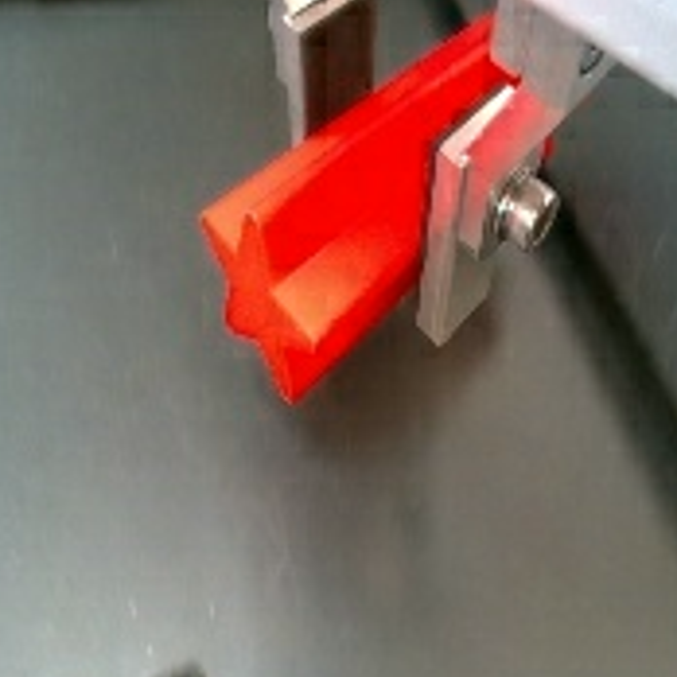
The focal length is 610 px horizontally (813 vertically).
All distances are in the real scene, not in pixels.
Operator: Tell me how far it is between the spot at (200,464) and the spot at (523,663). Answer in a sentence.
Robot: The 3D distance between the spot at (200,464) and the spot at (523,663) comes to 80 mm.
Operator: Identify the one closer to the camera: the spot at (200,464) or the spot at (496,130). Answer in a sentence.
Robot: The spot at (200,464) and the spot at (496,130) differ in depth, and the closer of them is the spot at (496,130).
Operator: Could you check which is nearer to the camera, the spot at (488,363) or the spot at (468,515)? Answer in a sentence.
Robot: Of the spot at (488,363) and the spot at (468,515), the one in front from the camera's view is the spot at (468,515).
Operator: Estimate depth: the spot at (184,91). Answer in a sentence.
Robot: The distance between the lens and the spot at (184,91) is 211 mm.
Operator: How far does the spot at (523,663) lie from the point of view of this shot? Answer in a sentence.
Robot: The spot at (523,663) has a depth from the camera of 128 mm.
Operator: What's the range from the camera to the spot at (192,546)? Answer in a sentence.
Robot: The distance from the camera to the spot at (192,546) is 135 mm.
